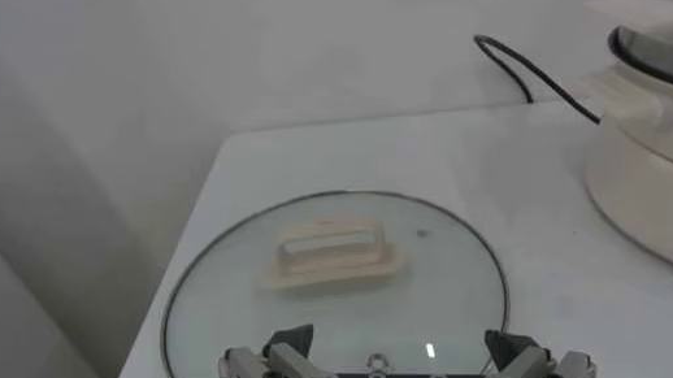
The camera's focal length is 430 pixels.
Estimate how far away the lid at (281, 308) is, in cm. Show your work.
Real span ≈ 28.0 cm
Endpoints: (162, 335), (497, 261)
Span in the image = √((497 - 162)² + (335 - 261)²) = 343 px
Distance = focal length · real span / span in the image = 430 · 28.0 / 343 = 35.1 cm
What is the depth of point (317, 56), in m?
0.56
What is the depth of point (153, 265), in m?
0.72
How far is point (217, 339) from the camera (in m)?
0.32
